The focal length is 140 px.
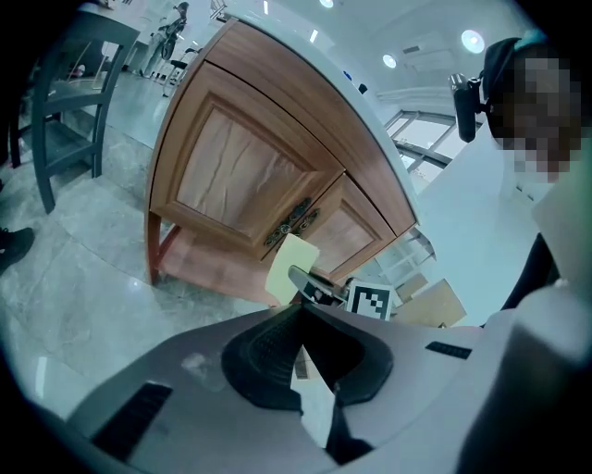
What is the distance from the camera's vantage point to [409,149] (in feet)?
9.09

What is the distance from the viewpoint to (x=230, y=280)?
520 mm

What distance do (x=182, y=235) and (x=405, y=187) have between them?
743 millimetres

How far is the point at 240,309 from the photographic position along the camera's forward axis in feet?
1.91

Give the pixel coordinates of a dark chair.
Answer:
[66,112]

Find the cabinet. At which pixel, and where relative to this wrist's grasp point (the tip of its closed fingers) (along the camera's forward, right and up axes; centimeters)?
(249, 175), offset (10.6, -8.9, 15.4)

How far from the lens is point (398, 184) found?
251 mm

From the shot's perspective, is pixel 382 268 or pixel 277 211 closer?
pixel 277 211

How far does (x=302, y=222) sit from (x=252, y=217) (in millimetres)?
98

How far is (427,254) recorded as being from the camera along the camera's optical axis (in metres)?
1.52

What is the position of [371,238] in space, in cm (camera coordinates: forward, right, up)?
(35.6, 19.8, -0.6)

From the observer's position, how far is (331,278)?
1.492 feet

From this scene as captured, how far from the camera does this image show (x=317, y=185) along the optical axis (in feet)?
0.78

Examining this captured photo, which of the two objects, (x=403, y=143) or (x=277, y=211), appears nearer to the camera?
(x=277, y=211)

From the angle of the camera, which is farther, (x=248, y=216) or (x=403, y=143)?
(x=403, y=143)

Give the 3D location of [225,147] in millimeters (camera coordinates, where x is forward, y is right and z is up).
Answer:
(180, -112, 136)

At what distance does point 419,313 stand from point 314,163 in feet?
7.46

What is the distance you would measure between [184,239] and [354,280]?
610 millimetres

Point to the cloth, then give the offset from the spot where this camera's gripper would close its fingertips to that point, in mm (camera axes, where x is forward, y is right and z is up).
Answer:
[294,250], offset (165, -15, 25)

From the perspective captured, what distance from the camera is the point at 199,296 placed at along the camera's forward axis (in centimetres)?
49.9
